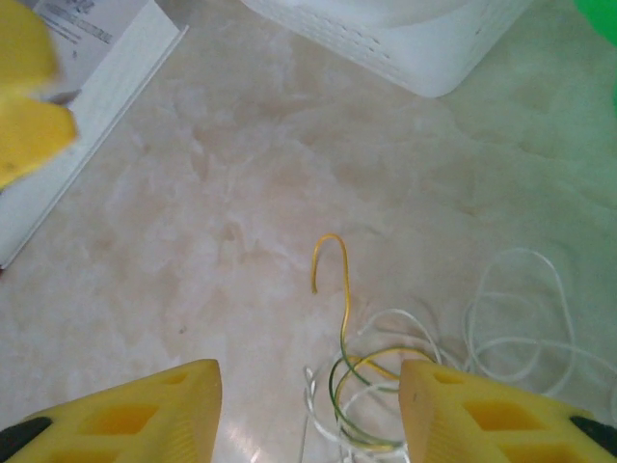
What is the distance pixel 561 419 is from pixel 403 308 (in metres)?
0.13

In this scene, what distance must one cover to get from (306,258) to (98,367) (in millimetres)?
163

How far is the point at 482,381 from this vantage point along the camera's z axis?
3.05 inches

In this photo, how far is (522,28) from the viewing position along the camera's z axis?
21.5 cm

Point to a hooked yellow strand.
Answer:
[345, 263]

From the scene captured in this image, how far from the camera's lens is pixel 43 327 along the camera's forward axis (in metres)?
0.29

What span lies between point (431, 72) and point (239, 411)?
0.20 metres

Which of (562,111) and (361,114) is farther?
(361,114)

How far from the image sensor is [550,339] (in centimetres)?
16.4

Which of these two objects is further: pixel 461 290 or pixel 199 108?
pixel 199 108

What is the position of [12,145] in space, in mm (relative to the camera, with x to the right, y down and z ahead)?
(-132, -40, 166)

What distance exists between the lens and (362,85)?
246 millimetres

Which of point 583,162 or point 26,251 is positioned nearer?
point 583,162

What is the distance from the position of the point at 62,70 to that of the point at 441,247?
34.0 cm

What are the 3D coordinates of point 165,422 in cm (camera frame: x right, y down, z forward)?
(-2.4, 3.1, 6.3)

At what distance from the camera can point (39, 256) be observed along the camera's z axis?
1.041ft

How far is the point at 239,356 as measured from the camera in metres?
0.22

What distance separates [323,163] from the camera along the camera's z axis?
0.24 meters
